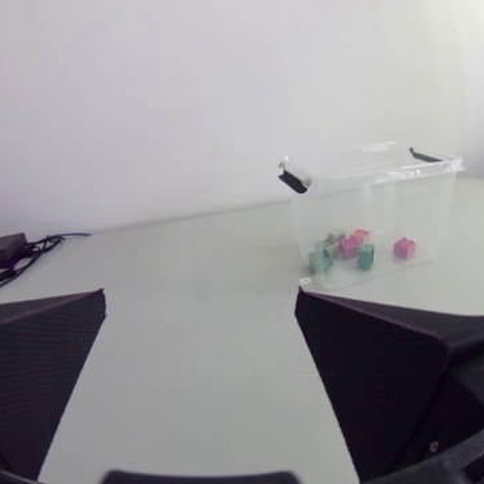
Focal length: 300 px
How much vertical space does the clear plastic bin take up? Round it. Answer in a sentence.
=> I'd say 7 inches.
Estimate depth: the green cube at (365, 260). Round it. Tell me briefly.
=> Somewhere near 16 inches.
